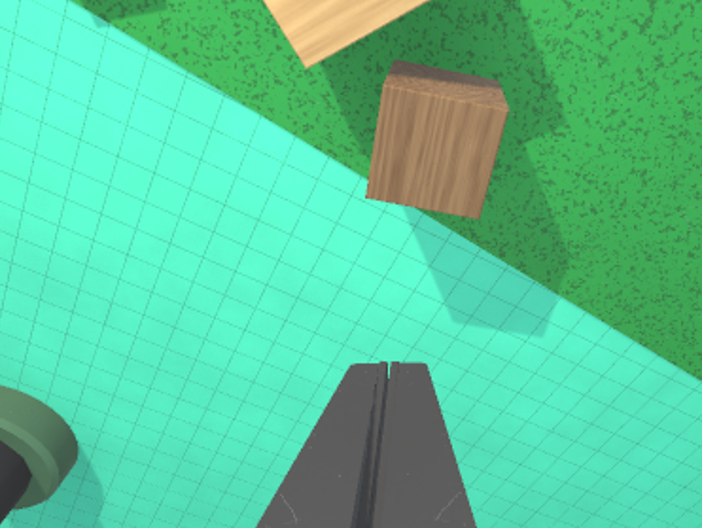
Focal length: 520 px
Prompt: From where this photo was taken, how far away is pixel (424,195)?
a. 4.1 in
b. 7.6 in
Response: b. 7.6 in

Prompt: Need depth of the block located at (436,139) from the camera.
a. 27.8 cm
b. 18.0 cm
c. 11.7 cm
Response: b. 18.0 cm

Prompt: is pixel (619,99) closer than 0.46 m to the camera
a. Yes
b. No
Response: a. Yes

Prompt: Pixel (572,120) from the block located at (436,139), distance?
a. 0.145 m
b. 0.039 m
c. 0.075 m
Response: c. 0.075 m

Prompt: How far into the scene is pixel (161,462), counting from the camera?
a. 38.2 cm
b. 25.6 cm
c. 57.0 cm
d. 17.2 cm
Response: a. 38.2 cm

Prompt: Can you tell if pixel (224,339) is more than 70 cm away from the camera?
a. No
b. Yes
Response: a. No

